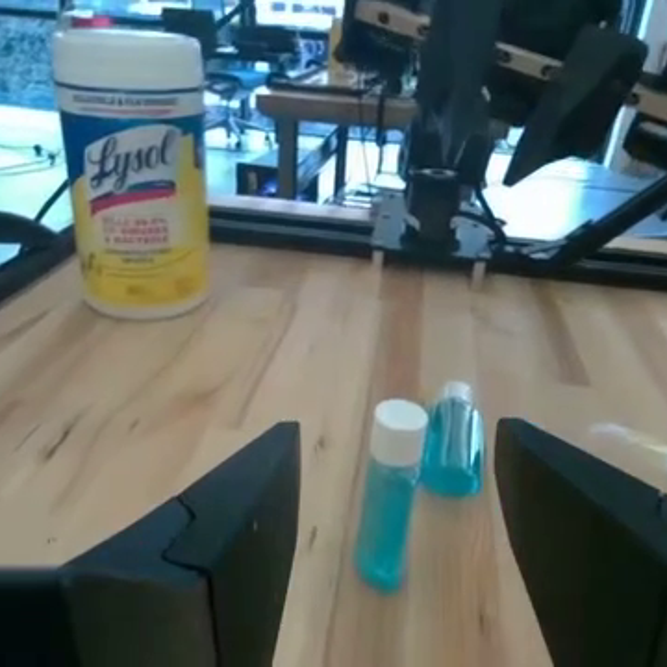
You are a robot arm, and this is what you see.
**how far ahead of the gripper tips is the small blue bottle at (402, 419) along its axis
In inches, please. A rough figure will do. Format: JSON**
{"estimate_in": 5}

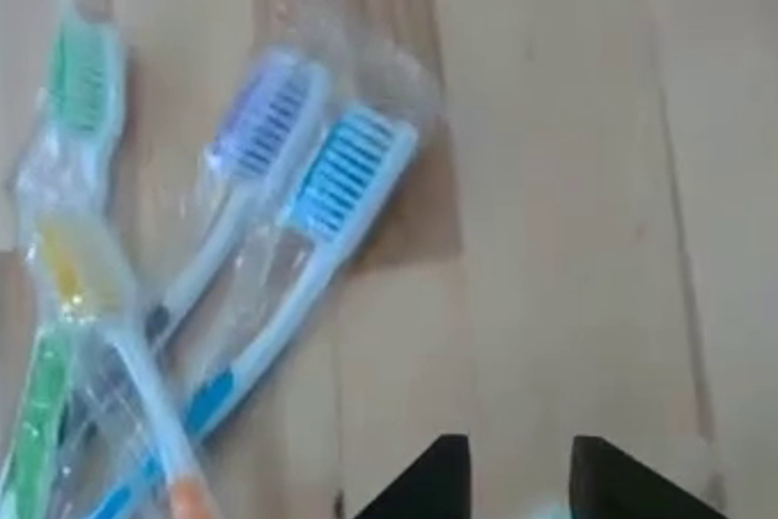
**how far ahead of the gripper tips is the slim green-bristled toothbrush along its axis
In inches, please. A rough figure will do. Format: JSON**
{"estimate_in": 4}

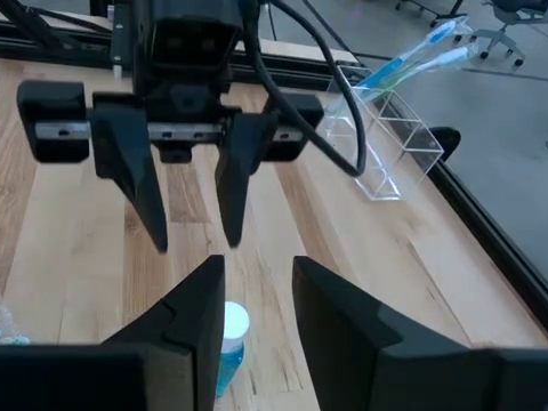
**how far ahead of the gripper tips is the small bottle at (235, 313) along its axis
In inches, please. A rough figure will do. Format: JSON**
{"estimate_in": 3}

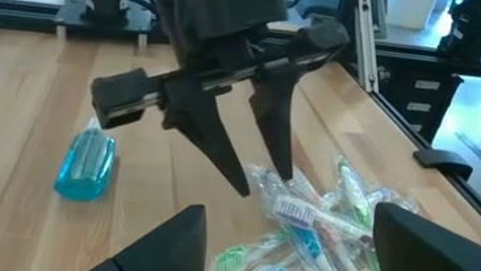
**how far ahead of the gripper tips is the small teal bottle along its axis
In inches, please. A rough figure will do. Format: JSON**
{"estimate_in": 7}

